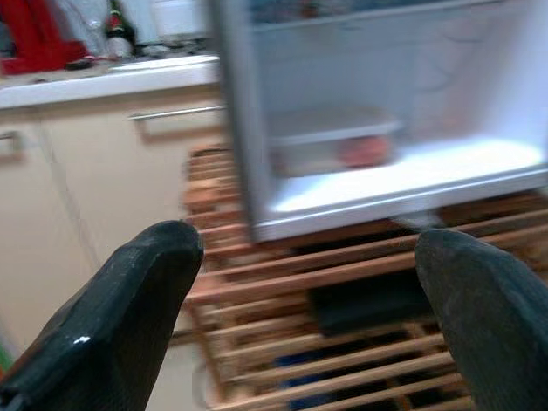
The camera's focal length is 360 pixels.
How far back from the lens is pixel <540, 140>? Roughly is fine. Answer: 44 cm
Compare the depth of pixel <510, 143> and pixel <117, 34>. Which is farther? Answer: pixel <117, 34>
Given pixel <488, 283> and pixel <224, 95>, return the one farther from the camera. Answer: pixel <224, 95>
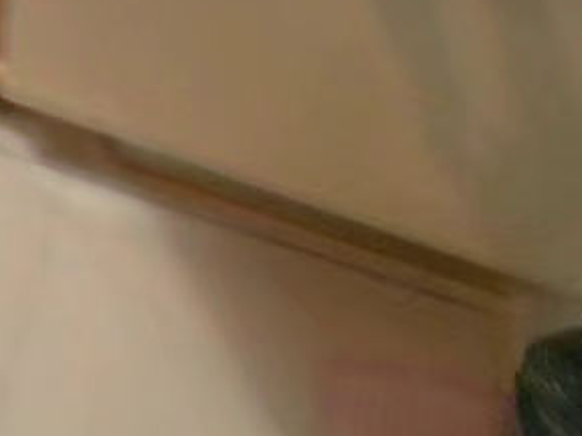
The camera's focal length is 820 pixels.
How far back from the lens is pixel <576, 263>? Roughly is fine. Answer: 87 cm
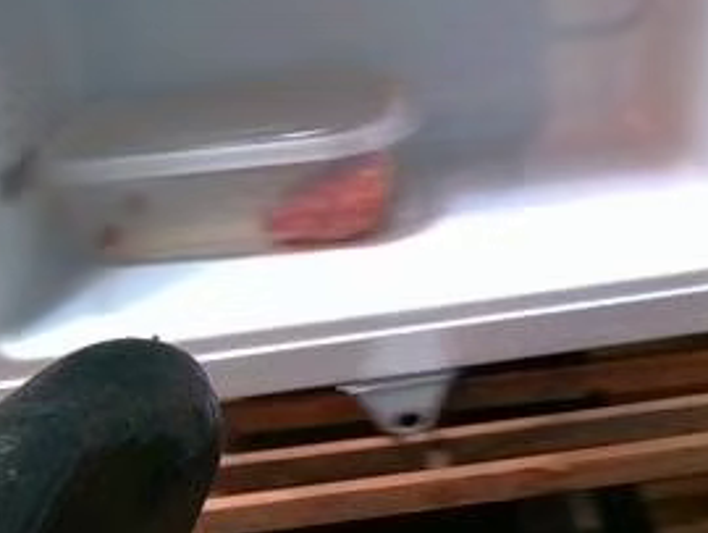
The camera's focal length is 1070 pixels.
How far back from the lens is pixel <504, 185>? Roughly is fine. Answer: 59 cm
